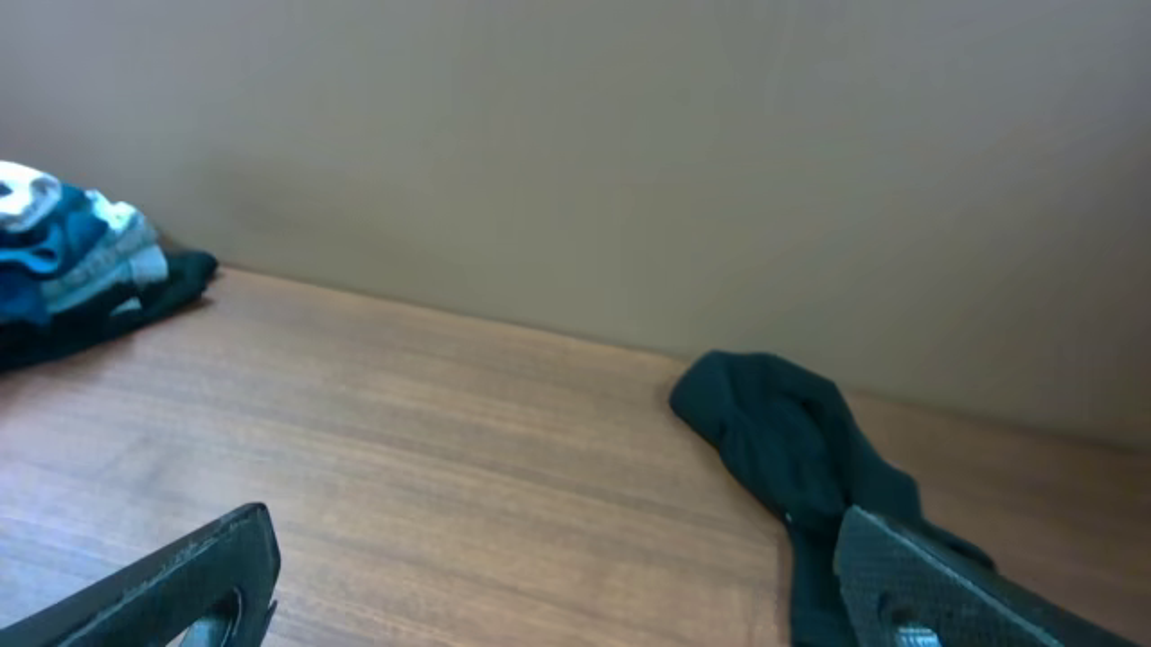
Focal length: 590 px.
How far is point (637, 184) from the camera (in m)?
0.570
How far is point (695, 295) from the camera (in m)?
0.620
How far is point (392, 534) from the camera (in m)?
0.415
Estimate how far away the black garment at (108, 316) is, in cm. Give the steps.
True size ≈ 4.3 cm
Endpoints: (99, 295), (117, 336)
Apparent size = sqrt((117 - 99)^2 + (336 - 295)^2) = 45 px
Distance = focal length * true size / apparent size = 590 * 4.3 / 45 = 56.4 cm
